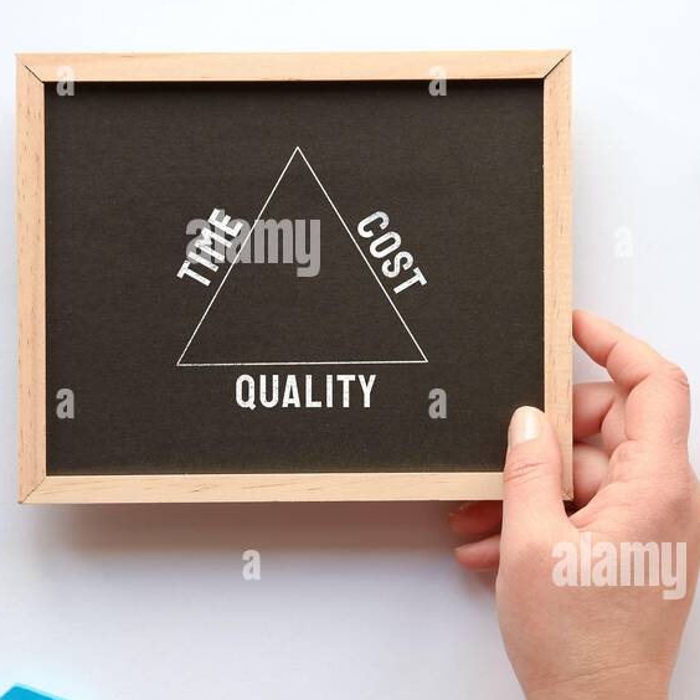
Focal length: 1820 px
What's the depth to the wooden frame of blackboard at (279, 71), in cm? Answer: Depth: 67.0 cm.
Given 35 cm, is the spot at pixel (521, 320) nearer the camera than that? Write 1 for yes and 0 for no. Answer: 0
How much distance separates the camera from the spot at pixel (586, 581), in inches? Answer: I'd estimate 25.2 in.
